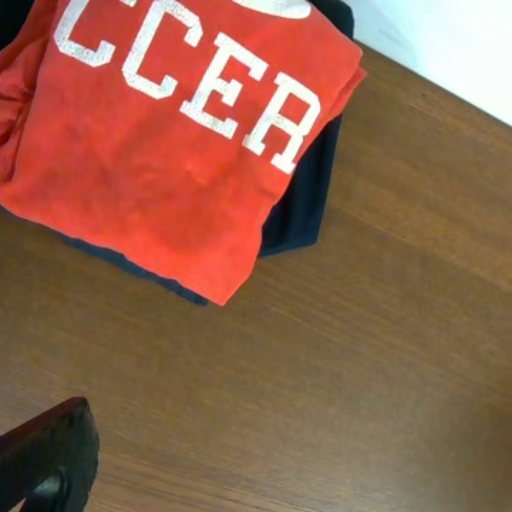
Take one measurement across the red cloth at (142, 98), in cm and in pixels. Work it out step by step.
Physical size ≈ 17.7 cm
Edge pixels: (22, 29), (287, 182)
Apparent size = √((287 − 22)² + (182 − 29)²) = 306 px
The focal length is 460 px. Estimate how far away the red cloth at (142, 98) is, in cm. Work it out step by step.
Distance = focal length × physical size / apparent size = 460 × 17.7 / 306 = 26.6 cm
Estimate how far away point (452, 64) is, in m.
0.398
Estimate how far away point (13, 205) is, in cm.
25.2
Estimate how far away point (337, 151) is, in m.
0.405
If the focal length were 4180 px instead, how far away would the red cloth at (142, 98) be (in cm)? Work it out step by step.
Distance = focal length × physical size / apparent size = 4180 × 17.7 / 306 = 241.8 cm
